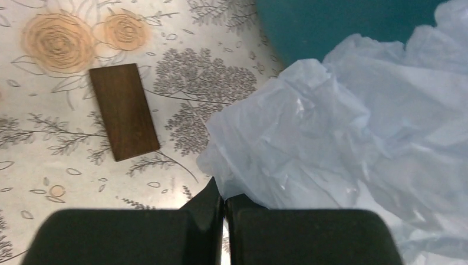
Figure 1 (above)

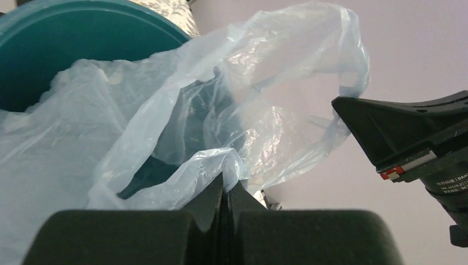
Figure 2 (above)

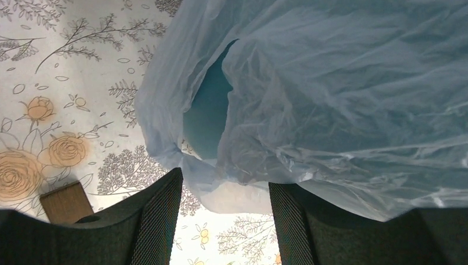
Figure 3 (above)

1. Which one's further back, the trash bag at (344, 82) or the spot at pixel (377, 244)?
The trash bag at (344, 82)
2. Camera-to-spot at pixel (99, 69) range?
~23.0 centimeters
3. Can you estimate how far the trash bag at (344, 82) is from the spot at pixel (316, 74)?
~1.1 centimeters
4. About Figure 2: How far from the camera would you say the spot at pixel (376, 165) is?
~26.0 centimeters
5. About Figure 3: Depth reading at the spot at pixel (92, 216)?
~7.9 centimeters
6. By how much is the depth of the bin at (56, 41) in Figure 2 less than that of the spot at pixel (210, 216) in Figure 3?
9.9 centimeters
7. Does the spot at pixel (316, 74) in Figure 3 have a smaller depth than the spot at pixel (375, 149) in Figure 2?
Yes
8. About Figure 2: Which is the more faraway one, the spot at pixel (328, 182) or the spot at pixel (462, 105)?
The spot at pixel (328, 182)
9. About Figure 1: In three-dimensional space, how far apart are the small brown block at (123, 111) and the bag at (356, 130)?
~13.4 centimeters
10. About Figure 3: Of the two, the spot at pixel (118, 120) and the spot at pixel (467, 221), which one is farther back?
The spot at pixel (118, 120)
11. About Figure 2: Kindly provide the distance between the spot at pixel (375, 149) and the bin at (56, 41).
~30.6 centimeters
